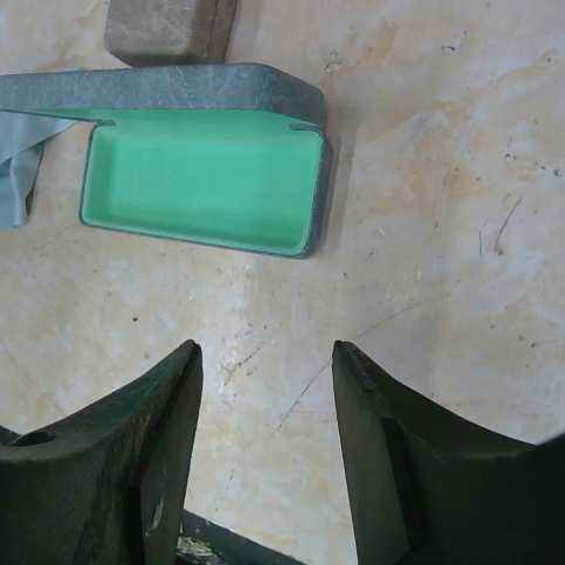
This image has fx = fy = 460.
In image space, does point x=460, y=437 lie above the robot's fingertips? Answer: No.
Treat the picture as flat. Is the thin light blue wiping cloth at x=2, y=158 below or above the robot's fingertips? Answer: In the picture, the thin light blue wiping cloth at x=2, y=158 is above the robot's fingertips.
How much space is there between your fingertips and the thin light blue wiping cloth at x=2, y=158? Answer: It's 298 millimeters.
